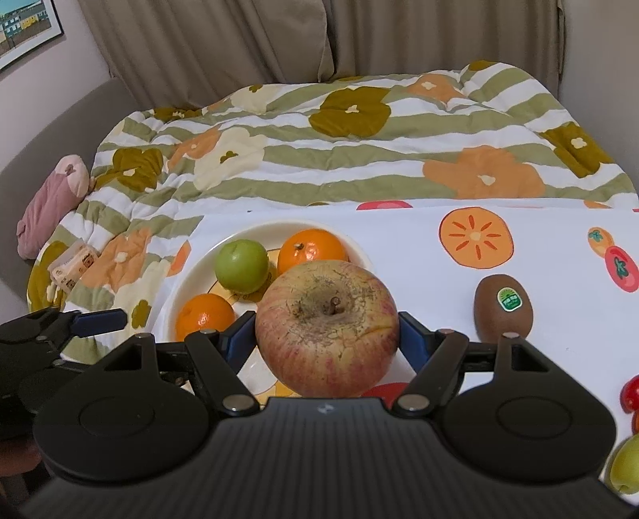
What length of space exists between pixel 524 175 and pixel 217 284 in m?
0.652

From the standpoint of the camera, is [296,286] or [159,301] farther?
[159,301]

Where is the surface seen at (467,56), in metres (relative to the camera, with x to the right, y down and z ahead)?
(0.623, -0.817, 0.991)

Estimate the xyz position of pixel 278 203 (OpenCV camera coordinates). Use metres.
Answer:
(-0.107, -0.100, 0.696)

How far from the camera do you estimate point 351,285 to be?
0.125 meters

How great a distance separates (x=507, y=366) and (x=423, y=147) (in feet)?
2.345

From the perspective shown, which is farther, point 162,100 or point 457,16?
point 162,100

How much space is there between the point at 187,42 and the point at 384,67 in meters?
0.921

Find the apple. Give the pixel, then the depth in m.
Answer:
(326, 331), 0.108 m

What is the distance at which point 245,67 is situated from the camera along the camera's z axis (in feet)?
3.646

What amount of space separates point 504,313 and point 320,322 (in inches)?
6.30

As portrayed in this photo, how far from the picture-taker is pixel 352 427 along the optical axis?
0.163ft

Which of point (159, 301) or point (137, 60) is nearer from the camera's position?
point (159, 301)

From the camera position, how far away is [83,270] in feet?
2.054

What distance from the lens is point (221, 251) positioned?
273 millimetres

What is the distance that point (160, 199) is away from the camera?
32.06 inches

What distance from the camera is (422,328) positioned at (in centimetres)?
10.9

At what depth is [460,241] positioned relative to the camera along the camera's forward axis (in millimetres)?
284
